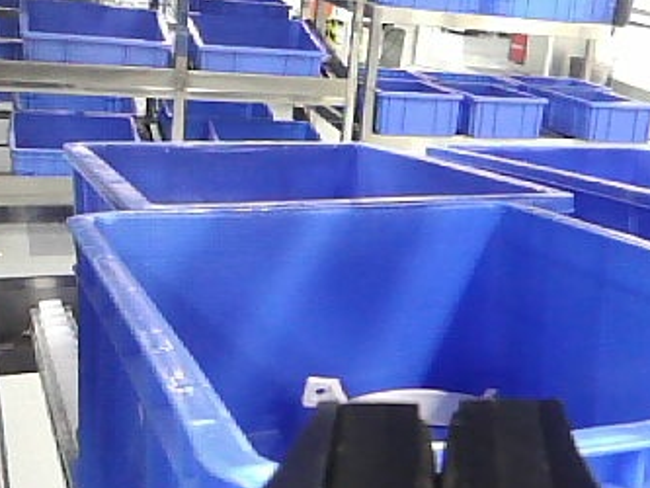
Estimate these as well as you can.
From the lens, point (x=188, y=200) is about 105.6 cm away.
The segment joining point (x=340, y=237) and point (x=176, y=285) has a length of 11.9 cm.
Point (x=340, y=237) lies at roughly 69.6 cm from the camera.
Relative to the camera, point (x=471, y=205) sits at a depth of 73.1 cm.
